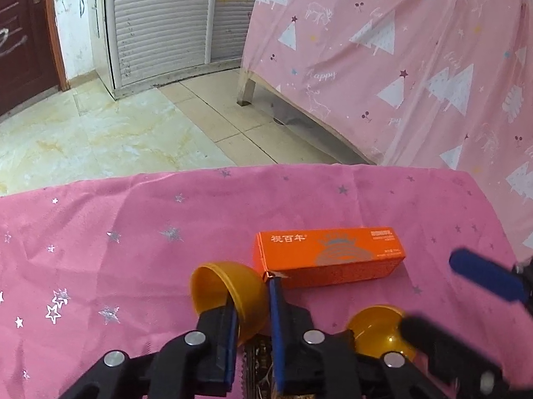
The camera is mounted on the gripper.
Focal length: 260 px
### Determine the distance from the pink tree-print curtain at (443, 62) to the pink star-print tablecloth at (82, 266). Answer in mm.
Straight-line distance, the pink tree-print curtain at (443, 62) to the pink star-print tablecloth at (82, 266): 1183 mm.

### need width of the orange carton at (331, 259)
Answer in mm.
The real width of the orange carton at (331, 259) is roughly 33 mm.

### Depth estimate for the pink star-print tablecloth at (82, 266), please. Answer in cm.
From where the picture was taken, the pink star-print tablecloth at (82, 266) is about 13.1 cm away.

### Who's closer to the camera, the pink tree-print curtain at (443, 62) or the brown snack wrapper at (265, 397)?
The pink tree-print curtain at (443, 62) and the brown snack wrapper at (265, 397) differ in depth, and the closer of them is the brown snack wrapper.

